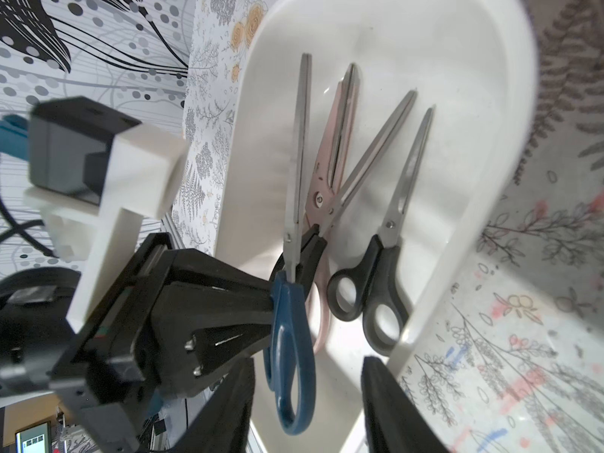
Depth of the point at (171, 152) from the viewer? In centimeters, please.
about 10cm
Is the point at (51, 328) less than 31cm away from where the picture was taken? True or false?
true
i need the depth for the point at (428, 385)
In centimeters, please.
about 15cm
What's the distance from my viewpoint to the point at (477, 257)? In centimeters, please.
about 13cm
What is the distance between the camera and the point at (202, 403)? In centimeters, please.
about 45cm
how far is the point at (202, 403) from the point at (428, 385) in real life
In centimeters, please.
about 44cm
